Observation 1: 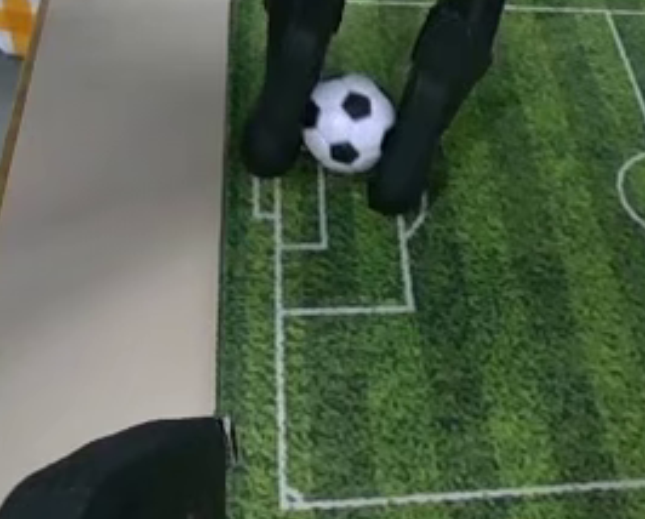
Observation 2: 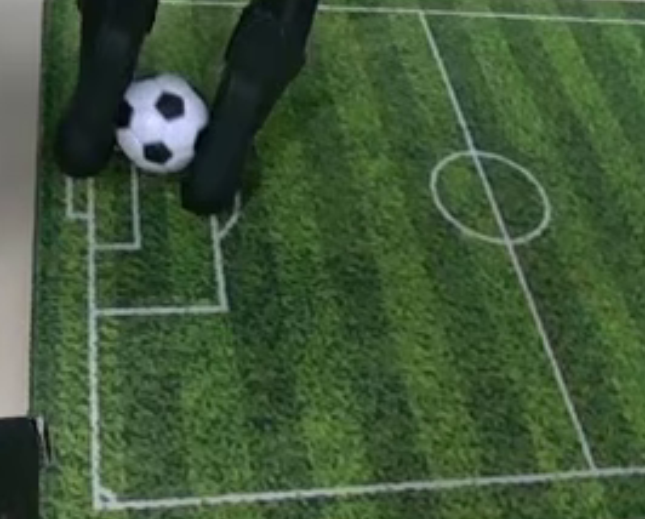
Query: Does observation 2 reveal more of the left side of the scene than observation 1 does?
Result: no
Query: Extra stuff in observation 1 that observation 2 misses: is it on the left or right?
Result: left
